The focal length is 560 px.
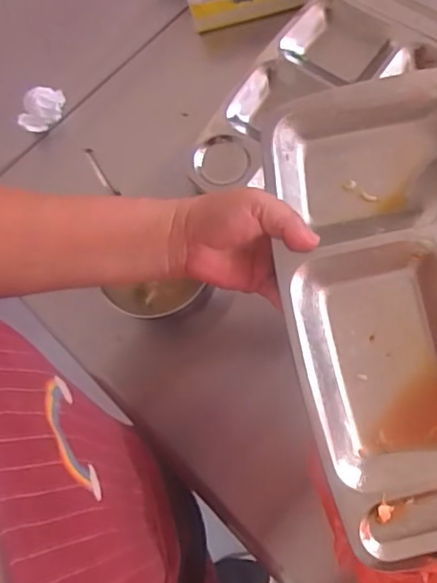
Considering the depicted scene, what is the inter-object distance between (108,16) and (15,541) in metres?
1.116

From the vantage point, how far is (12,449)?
246 mm

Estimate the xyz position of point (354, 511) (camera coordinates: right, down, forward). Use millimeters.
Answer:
(92, 147, 365)

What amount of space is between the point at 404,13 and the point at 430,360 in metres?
0.468

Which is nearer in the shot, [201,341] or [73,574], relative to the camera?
[73,574]

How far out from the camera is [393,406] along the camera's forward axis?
39.5cm

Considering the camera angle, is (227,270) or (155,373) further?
(155,373)

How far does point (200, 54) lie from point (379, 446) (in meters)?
0.539

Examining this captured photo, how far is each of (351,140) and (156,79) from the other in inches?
14.62

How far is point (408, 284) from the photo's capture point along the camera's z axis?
1.320ft

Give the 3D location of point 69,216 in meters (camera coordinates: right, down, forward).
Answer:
(-0.098, -0.051, 0.395)

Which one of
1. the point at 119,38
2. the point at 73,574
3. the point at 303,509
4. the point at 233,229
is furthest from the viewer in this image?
the point at 119,38

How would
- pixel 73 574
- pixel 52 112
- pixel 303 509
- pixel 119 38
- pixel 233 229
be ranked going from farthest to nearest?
pixel 119 38, pixel 303 509, pixel 52 112, pixel 233 229, pixel 73 574

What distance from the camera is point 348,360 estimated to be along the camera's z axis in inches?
15.93

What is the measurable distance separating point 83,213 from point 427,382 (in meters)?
0.273

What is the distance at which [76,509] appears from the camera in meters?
0.267

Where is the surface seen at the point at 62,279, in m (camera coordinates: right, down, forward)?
(-0.105, -0.009, 0.405)

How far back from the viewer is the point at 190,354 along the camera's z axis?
833 mm

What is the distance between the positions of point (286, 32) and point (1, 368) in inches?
21.41

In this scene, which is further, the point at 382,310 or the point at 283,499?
the point at 283,499

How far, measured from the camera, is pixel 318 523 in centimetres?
80.6

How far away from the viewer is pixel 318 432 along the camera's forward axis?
14.78 inches

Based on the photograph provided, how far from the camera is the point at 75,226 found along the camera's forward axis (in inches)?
15.55
